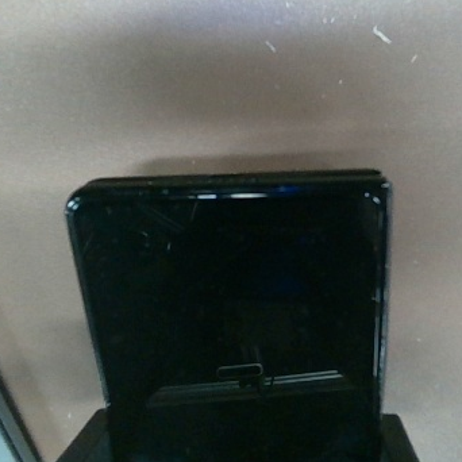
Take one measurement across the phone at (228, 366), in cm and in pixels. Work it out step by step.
Physical size: about 7.0 cm
Edge pixels: (99, 366), (382, 366)
Size in pixels = 382 - 99 = 283 px
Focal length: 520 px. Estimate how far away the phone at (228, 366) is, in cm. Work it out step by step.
Depth = focal length * physical size / size in pixels = 520 * 7.0 / 283 = 12.9 cm
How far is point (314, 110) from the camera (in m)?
0.14
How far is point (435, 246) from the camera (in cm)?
15.9
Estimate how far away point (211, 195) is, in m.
0.11
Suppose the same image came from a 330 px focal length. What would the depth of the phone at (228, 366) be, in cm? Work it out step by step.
Depth = focal length * physical size / size in pixels = 330 * 7.0 / 283 = 8.2 cm
